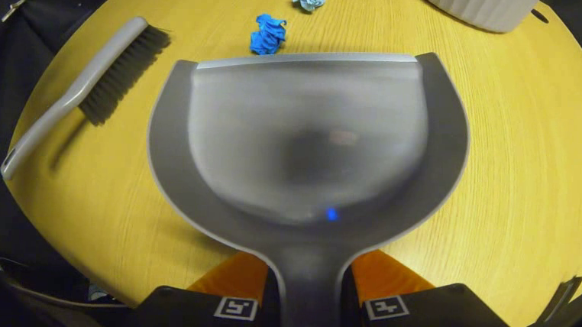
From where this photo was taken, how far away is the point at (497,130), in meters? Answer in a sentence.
Measured from the camera, the point at (497,130) is 0.145 meters away.
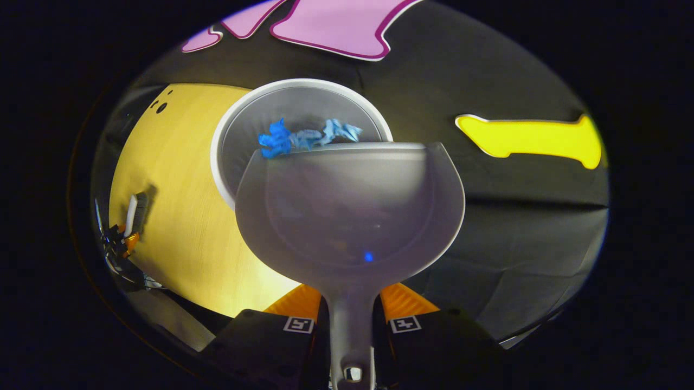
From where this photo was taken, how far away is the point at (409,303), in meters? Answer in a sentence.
Measured from the camera, the point at (409,303) is 0.085 meters away.
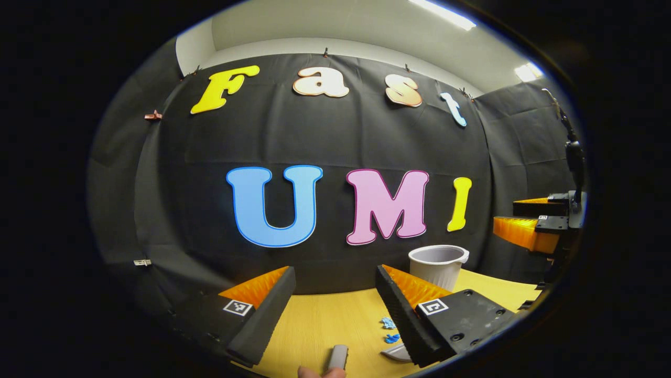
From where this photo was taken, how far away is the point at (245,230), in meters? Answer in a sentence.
Measured from the camera, the point at (245,230) is 0.530 meters away.
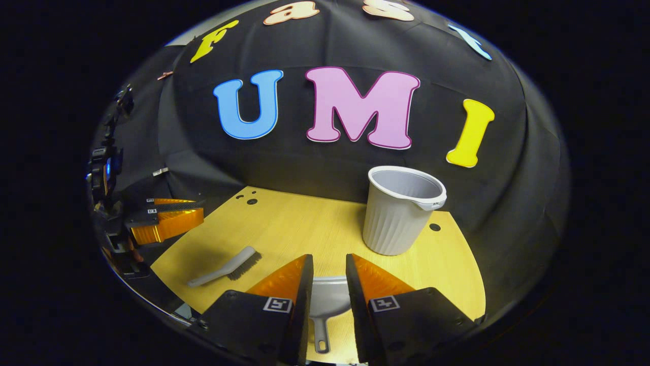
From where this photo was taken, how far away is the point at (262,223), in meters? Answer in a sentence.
Measured from the camera, the point at (262,223) is 0.562 meters away.
